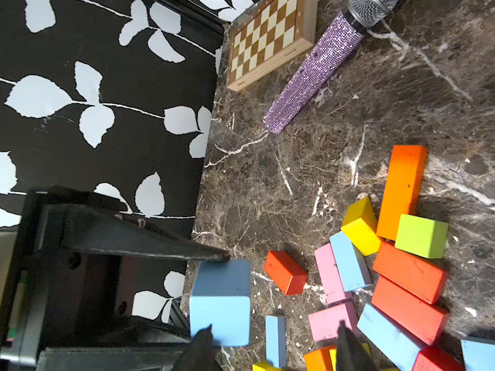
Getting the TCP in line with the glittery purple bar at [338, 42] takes 3 in to the right and 3 in up.
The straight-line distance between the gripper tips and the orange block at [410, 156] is 9 in.
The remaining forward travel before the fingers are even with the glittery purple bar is 12 in.
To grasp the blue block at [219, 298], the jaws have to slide left.
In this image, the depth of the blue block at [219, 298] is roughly 5 in.
